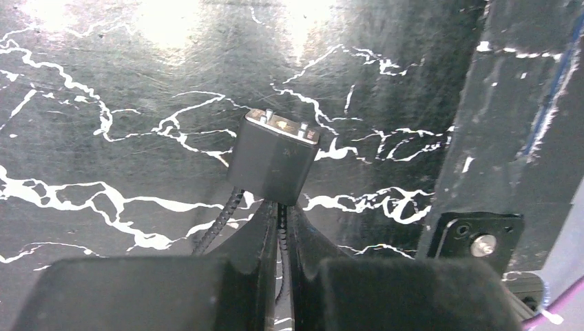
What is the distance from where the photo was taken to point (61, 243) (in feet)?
0.56

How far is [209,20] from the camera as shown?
0.14 meters

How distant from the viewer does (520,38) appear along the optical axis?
175 mm

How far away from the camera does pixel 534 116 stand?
0.20 meters

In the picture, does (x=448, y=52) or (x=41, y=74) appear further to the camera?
(x=448, y=52)

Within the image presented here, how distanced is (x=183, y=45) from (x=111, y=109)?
4.9 centimetres

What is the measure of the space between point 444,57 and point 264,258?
16.1 cm

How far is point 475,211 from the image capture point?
0.22 m

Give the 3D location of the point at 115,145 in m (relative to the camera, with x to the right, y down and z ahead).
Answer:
(-0.091, -0.012, 0.157)

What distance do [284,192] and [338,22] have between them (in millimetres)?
94

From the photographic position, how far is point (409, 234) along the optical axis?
8.46 inches

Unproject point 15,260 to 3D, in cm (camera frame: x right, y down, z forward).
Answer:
(-15.7, 5.3, 17.1)

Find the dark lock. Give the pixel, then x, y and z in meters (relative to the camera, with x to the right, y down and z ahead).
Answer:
(274, 164), at (-0.005, -0.002, 0.121)

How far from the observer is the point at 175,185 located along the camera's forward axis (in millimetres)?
171

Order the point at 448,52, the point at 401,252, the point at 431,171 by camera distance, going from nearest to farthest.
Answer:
the point at 448,52 → the point at 431,171 → the point at 401,252

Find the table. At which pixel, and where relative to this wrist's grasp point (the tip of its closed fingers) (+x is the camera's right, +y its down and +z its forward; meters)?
[103,83], offset (-0.088, -0.060, -0.004)

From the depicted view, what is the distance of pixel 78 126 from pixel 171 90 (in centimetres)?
5.1

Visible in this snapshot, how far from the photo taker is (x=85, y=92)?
0.14 metres

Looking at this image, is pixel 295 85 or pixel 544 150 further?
pixel 544 150
